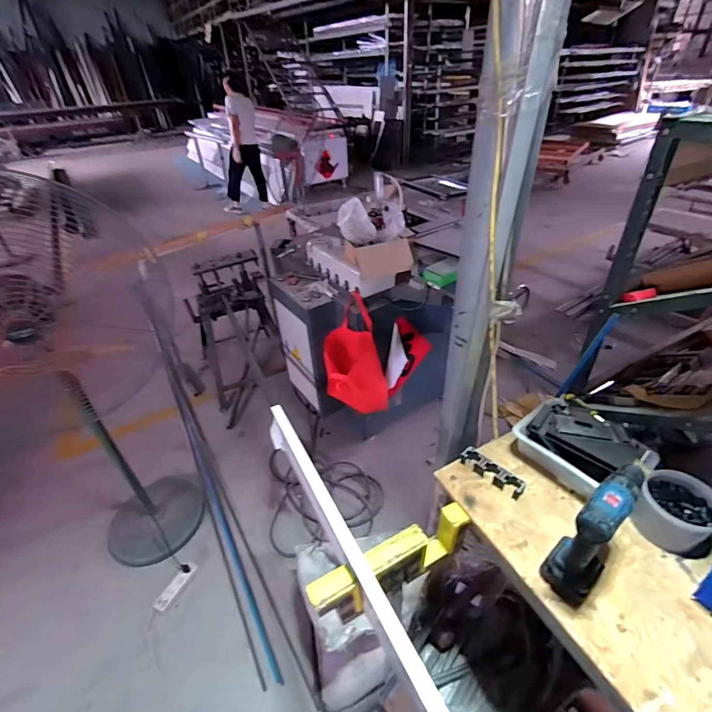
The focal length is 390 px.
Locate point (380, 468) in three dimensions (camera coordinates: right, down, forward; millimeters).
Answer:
(120, 563, 1943)

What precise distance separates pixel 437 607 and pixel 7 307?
145.2 cm

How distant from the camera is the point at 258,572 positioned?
1.643m

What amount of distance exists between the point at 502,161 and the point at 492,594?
3.689 ft

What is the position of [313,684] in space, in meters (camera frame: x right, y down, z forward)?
(-0.139, 1.087, 1.284)

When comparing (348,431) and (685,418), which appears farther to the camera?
(348,431)

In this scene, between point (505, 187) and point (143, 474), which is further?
point (143, 474)

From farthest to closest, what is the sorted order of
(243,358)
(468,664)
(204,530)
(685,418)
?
(243,358) > (204,530) > (468,664) > (685,418)

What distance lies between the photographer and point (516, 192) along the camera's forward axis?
66.4 centimetres

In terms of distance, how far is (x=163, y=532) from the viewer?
64.91 inches

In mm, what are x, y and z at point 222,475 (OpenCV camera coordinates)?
(-701, 631, 2045)

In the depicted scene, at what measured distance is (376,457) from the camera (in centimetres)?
197.2

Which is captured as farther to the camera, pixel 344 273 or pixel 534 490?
pixel 344 273

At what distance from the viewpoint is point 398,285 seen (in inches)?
61.47

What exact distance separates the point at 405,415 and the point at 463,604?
35.93 inches

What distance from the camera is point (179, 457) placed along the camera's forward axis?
2086 mm

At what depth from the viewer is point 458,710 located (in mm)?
959

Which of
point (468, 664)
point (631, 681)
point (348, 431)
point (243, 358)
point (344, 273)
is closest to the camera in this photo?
point (631, 681)

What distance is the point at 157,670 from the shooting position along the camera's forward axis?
1446 mm

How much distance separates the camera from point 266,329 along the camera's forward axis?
275.1 centimetres

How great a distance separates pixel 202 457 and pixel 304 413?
0.599m

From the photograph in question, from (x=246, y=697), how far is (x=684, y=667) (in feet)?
4.377

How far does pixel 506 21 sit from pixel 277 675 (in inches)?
71.67
